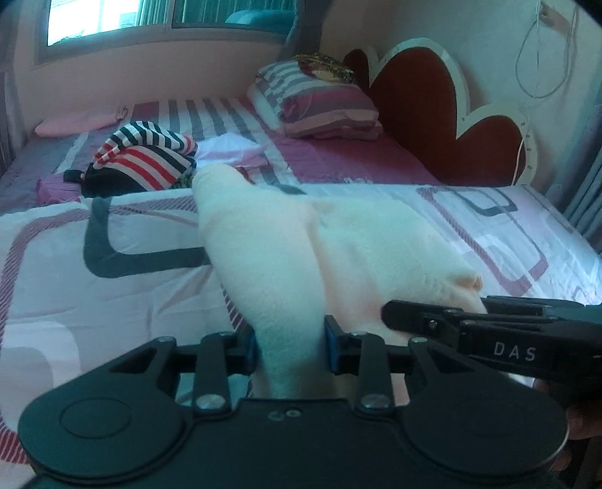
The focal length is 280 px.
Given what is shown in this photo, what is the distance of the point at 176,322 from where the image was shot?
182mm

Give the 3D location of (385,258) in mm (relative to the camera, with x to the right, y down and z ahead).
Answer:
(65, 1, 195)

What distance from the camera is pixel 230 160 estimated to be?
825mm

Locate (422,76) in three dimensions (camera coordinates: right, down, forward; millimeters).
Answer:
(618, -872, 1054)

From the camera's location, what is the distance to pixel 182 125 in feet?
3.538

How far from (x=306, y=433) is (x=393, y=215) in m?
0.205

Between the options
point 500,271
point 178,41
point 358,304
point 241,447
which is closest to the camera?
point 241,447

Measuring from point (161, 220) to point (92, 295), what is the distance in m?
0.102

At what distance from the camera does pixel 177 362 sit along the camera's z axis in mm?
90

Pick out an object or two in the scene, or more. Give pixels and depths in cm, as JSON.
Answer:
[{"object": "headboard", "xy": [414, 87], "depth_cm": 111.8}]

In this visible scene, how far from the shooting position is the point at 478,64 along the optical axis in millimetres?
822

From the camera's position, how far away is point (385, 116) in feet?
4.436

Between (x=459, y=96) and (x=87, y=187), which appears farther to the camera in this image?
(x=459, y=96)

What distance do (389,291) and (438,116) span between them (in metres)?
1.251

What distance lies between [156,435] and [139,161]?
0.688 m

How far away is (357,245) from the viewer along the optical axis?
0.655 feet

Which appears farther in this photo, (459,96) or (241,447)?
(459,96)

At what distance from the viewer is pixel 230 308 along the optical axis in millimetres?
200
